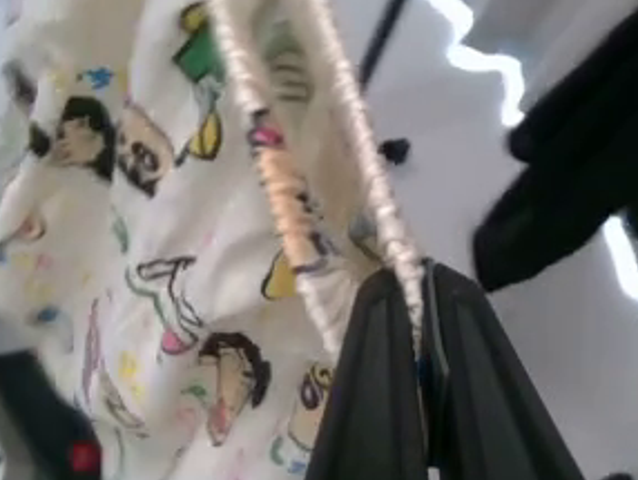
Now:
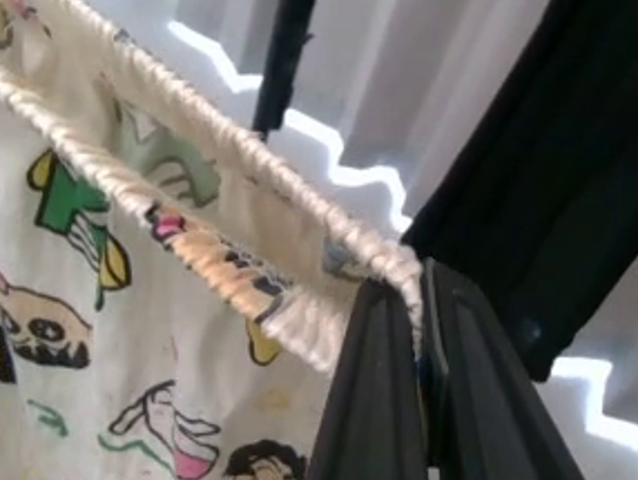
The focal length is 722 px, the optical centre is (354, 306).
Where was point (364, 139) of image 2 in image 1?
[494, 21]
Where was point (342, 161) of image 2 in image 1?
[465, 41]
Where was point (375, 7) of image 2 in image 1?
out of view
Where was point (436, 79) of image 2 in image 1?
out of view
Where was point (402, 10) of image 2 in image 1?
out of view
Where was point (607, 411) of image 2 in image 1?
out of view
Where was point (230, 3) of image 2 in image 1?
out of view
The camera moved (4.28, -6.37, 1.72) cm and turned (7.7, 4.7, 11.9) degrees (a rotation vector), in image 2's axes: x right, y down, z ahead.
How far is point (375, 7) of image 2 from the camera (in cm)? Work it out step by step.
Same point in image 1: out of view, so can't triangulate
Depth by eye ~ 150.8 cm
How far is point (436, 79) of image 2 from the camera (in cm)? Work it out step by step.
Same point in image 1: out of view, so can't triangulate
Depth by eye ~ 153.1 cm
